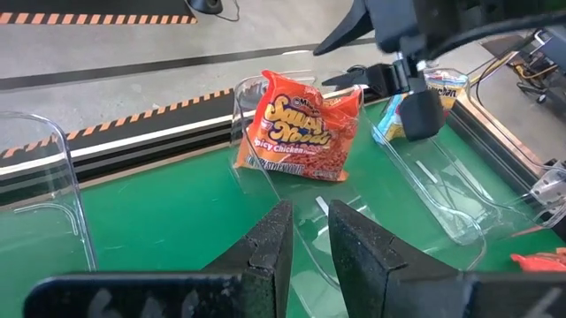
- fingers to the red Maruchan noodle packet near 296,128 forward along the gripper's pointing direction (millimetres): 208
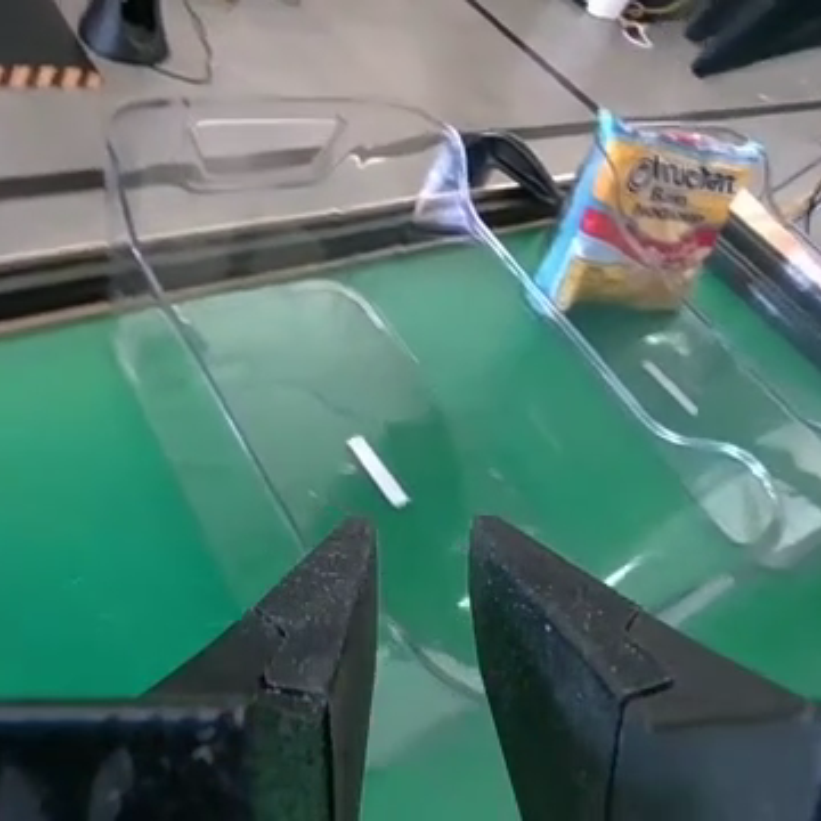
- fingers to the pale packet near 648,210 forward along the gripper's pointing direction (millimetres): 342
